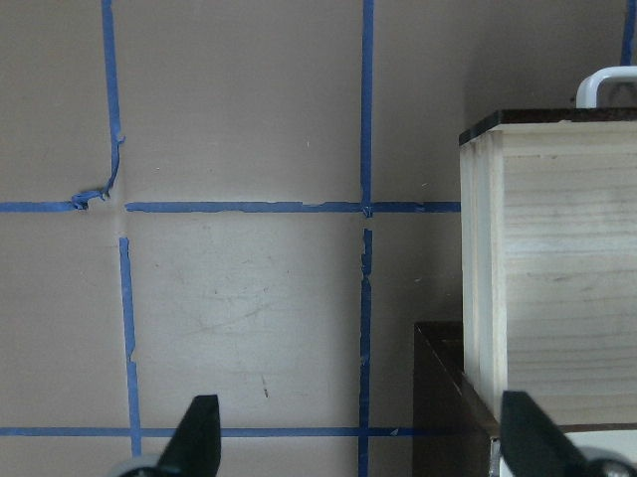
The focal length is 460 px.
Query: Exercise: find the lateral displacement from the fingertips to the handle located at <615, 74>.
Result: It comes to 7.2 inches to the right.
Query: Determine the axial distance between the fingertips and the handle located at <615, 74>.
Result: 6.5 inches in the pointing direction.
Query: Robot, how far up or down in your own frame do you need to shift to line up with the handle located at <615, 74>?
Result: Offset is 5.9 inches up.
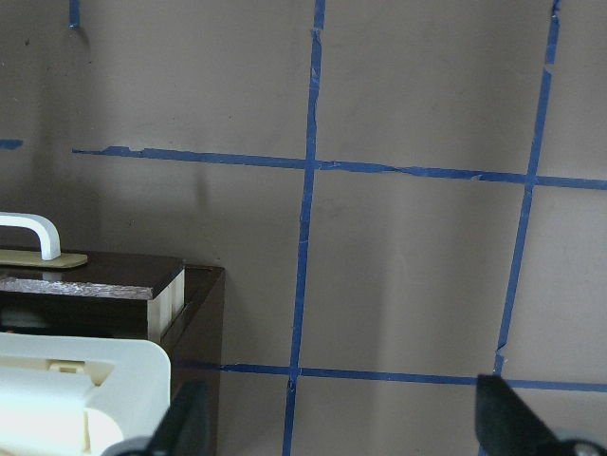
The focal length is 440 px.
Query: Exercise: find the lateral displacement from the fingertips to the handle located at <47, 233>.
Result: It comes to 8.7 inches to the left.
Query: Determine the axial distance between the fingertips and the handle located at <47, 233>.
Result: 7.9 inches in the pointing direction.
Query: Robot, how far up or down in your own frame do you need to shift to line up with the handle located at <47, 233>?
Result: Offset is 1.2 inches up.
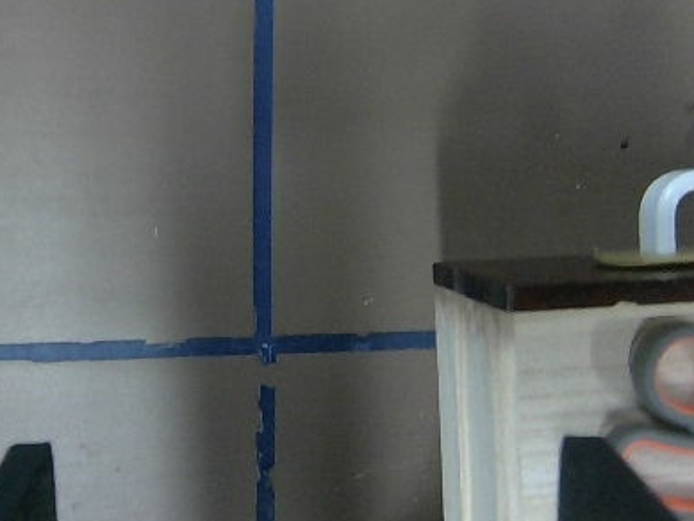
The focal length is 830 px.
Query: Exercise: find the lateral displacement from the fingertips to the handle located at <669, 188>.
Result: It comes to 5.8 inches to the right.
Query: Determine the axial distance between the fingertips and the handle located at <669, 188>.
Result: 6.1 inches in the pointing direction.
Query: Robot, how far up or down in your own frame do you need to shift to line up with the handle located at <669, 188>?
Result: Offset is 1.3 inches up.
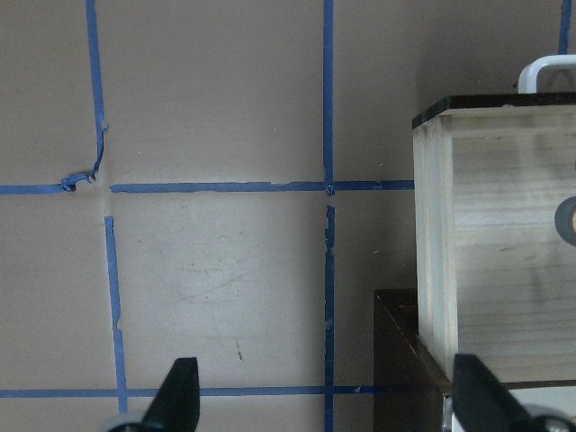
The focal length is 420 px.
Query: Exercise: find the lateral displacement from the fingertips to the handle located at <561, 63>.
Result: It comes to 7.3 inches to the right.
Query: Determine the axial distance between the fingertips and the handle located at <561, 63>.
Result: 6.5 inches in the pointing direction.
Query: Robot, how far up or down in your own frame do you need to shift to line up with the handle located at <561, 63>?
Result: Offset is 6.0 inches up.
